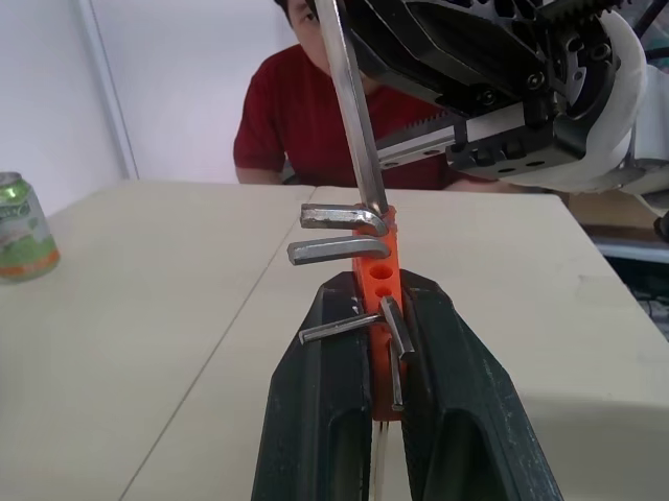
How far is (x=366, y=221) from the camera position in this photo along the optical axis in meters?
0.08

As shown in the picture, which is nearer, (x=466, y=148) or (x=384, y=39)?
(x=384, y=39)

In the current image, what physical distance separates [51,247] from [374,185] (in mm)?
508

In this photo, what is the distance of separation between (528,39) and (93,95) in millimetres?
971

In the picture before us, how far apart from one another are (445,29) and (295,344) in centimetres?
7.8

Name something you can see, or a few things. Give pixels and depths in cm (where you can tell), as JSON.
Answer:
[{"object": "loose hex key", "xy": [349, 104]}, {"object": "hex key holder", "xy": [378, 273], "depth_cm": 8.0}]

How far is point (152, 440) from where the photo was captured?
27.5 centimetres

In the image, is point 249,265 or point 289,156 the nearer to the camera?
point 249,265

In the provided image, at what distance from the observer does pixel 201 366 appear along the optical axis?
0.34m

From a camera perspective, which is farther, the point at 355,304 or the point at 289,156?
the point at 289,156

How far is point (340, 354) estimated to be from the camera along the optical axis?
0.06m

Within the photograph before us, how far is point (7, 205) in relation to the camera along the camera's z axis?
41.7 cm

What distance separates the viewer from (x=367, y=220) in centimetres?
7.7

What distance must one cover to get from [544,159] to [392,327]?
0.312 feet

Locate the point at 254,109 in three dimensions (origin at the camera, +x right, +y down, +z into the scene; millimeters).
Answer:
(-173, -307, 876)

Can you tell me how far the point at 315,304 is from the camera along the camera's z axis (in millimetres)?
76

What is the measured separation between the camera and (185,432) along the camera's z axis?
281 mm

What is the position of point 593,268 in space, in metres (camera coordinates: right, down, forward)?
(0.283, 0.018, 0.452)
